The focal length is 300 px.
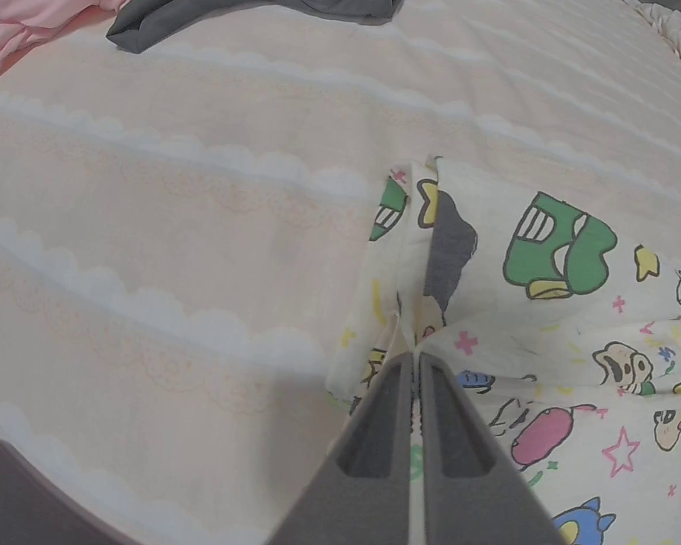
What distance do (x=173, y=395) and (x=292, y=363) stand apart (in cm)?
4.9

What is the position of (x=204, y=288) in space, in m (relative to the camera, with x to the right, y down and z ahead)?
(-0.056, 0.008, 0.125)

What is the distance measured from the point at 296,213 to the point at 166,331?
0.241 ft

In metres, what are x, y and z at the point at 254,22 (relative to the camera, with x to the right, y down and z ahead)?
(-0.077, -0.182, 0.181)

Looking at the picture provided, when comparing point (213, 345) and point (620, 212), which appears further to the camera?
point (620, 212)

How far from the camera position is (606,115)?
0.183m

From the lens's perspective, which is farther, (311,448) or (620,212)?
(620,212)

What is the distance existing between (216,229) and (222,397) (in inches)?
2.68

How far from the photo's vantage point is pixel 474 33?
0.197 meters

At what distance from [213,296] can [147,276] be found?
32mm

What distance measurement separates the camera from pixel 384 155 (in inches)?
5.80

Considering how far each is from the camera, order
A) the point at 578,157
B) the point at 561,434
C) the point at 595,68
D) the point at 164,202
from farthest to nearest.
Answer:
the point at 595,68 > the point at 578,157 > the point at 164,202 > the point at 561,434

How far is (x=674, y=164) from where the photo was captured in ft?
0.569

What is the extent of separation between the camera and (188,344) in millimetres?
118

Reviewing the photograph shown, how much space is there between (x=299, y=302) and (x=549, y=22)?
44.3cm

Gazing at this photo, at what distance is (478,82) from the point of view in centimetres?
17.4

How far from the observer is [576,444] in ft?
0.311

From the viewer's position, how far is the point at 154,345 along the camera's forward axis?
0.117m

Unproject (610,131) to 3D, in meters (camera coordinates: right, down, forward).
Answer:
(0.235, -0.116, 0.175)

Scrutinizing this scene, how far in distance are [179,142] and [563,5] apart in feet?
1.919

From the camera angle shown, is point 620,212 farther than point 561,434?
Yes

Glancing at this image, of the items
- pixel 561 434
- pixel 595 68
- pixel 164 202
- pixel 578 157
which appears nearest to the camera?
pixel 561 434

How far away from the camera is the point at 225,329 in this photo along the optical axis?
121 millimetres
